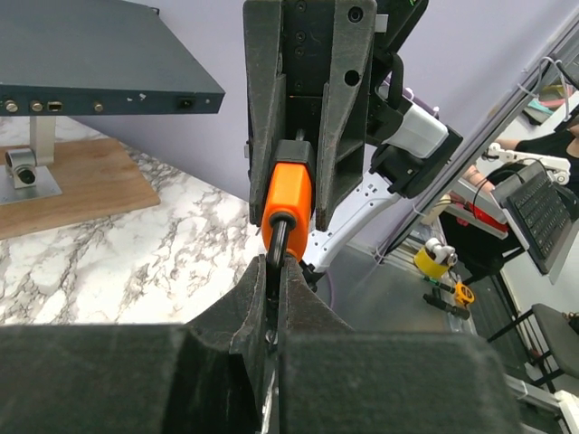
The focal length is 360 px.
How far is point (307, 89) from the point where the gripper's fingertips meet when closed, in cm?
11.6

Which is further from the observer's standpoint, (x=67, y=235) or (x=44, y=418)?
(x=67, y=235)

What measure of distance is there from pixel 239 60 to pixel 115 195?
0.382m

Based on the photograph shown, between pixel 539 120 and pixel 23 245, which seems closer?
pixel 23 245

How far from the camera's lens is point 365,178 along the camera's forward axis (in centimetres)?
58.6

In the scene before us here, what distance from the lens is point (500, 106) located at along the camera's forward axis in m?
0.699

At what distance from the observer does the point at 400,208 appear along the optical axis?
89.5cm

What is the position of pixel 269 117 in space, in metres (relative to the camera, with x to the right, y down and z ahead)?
(-0.012, -0.052, 0.179)

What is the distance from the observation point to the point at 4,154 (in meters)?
0.675

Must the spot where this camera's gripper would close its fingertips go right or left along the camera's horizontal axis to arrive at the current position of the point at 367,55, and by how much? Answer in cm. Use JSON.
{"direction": "right", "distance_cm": 4.5}

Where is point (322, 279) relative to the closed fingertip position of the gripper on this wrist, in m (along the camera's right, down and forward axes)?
(0.078, 0.118, 0.679)

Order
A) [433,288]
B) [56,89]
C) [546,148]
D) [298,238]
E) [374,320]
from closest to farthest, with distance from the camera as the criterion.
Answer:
[298,238] < [56,89] < [374,320] < [433,288] < [546,148]

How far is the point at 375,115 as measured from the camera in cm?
31.5

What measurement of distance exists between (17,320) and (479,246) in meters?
1.650

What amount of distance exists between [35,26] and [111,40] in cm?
9.6

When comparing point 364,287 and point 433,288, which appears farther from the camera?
point 433,288

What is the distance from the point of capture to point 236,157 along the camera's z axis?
0.886 m

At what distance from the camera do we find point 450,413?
2.9 cm

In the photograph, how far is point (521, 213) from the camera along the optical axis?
2.009ft

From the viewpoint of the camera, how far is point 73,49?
1.572 ft

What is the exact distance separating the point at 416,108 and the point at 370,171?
175 mm

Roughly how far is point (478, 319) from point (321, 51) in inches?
101.48

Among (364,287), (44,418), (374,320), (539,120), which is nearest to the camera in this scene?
(44,418)

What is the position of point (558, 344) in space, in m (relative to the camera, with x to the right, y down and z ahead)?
(1.363, 0.627, 1.791)

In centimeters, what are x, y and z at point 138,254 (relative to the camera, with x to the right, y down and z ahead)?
(-29.0, 6.3, 66.9)

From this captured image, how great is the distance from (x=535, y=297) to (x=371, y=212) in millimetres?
2534

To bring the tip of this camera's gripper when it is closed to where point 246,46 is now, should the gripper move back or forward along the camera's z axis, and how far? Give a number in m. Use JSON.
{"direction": "forward", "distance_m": 0.040}
